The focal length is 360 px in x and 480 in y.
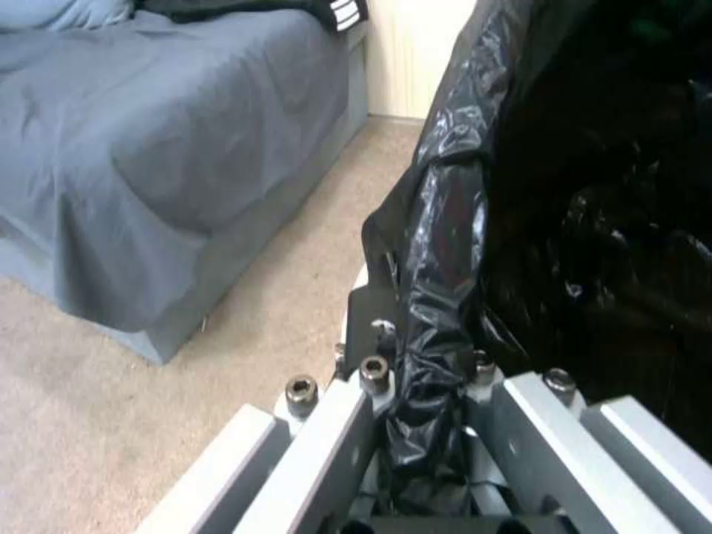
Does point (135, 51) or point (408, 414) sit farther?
point (135, 51)

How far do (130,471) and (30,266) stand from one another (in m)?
0.388

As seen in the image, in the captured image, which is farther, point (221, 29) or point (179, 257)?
point (221, 29)

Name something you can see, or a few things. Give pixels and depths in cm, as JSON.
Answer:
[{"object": "black bag liner", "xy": [437, 297], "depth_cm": 9.9}]

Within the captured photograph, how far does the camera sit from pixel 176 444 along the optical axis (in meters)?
0.497

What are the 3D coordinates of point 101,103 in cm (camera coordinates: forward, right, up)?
(48.6, -34.1, 16.8)

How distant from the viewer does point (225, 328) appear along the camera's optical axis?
2.042 feet

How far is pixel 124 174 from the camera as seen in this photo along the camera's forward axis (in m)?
0.428

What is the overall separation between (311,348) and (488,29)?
493 mm

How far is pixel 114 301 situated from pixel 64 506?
0.686 ft

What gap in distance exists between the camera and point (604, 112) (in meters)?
0.170

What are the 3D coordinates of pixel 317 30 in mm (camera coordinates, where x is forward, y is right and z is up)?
(723, -78, 357)

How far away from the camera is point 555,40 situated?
13.3 centimetres

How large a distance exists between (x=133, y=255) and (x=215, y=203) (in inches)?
5.36

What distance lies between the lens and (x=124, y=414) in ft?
1.781

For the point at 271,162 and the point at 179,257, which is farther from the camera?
the point at 271,162

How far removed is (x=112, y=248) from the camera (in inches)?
17.14

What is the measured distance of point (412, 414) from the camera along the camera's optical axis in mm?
92
